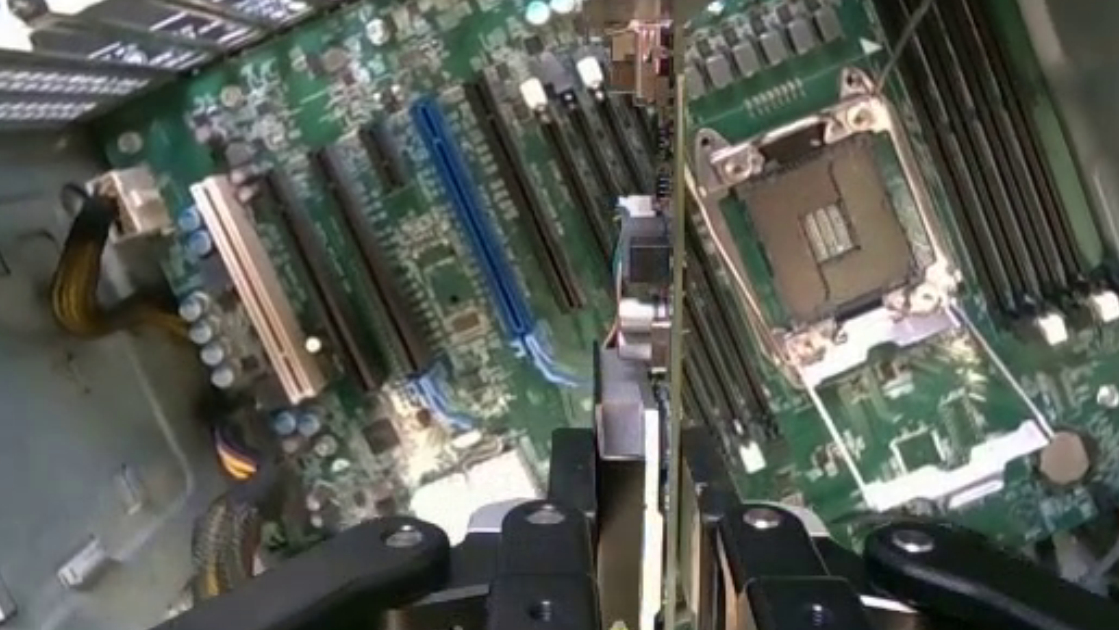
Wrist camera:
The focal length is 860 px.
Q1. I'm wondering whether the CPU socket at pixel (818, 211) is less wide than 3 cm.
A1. No.

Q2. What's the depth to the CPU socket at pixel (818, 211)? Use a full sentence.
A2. From the viewpoint of this photo, the CPU socket at pixel (818, 211) is 30.6 cm away.

